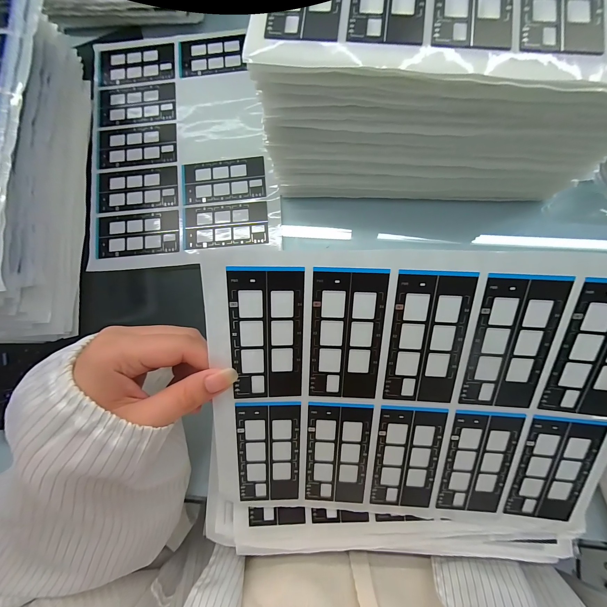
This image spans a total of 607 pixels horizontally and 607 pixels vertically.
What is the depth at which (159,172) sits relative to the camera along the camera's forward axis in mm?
294

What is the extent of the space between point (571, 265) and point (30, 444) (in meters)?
0.31

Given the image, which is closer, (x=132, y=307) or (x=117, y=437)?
(x=117, y=437)

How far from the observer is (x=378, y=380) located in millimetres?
184

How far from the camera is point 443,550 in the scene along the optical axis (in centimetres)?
21.1

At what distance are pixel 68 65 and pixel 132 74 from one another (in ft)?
0.19

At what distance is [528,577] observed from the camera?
21.3 cm

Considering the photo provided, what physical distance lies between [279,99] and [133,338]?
0.619 ft

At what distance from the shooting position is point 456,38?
0.528ft

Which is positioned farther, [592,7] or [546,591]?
[546,591]

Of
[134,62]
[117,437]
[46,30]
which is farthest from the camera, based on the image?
[134,62]

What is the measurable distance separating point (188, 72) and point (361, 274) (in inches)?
13.00

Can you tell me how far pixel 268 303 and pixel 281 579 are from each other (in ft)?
0.76

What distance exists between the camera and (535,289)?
15.7 centimetres

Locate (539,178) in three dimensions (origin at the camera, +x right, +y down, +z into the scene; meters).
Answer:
(0.212, -0.112, 0.242)

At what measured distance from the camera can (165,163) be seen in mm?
295

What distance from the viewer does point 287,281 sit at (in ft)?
0.54

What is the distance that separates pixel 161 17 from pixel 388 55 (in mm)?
307

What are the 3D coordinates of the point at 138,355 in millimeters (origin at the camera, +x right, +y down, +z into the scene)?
(-96, 30, 157)

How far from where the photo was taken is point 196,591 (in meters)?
0.20

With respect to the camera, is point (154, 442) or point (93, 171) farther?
point (93, 171)

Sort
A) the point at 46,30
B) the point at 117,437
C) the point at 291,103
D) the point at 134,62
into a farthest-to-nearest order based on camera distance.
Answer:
the point at 134,62 → the point at 46,30 → the point at 291,103 → the point at 117,437

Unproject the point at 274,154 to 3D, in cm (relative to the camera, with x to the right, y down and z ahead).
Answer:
(-2.6, -13.3, 24.0)
